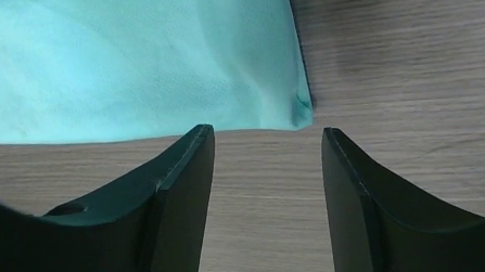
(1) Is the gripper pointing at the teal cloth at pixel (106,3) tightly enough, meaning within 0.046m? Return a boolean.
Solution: False
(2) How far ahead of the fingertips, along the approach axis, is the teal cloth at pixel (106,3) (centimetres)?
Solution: 4.8cm
